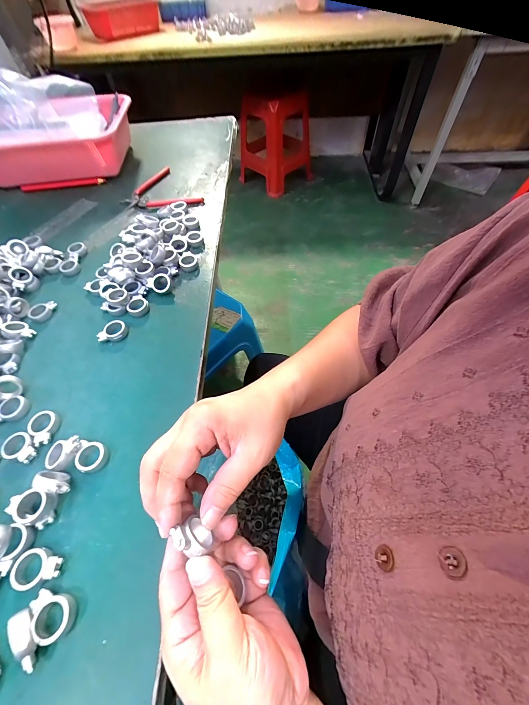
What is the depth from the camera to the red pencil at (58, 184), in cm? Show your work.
Edge pixels: (20, 189), (106, 180)
True size across the view: about 16.8 cm
Size in pixels = sqrt((106 - 20)^2 + (189 - 180)^2) = 86 px
Focal length: about 280 px
Depth = focal length * true size / size in pixels = 280 * 16.8 / 86 = 54.7 cm
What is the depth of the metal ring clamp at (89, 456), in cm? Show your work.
Edge pixels: (74, 456), (108, 456)
True size across the view: about 3.1 cm
Size in pixels = 108 - 74 = 34 px
Depth = focal length * true size / size in pixels = 280 * 3.1 / 34 = 25.5 cm
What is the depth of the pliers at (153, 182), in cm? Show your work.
Edge pixels: (120, 202), (202, 197)
True size across the view: about 14.9 cm
Size in pixels = sqrt((202 - 120)^2 + (202 - 197)^2) = 82 px
Depth = focal length * true size / size in pixels = 280 * 14.9 / 82 = 50.9 cm
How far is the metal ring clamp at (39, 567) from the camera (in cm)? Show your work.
Edge pixels: (9, 582), (62, 557)
True size across the view: about 4.5 cm
Size in pixels = sqrt((62 - 9)^2 + (582 - 557)^2) = 59 px
Depth = focal length * true size / size in pixels = 280 * 4.5 / 59 = 21.4 cm
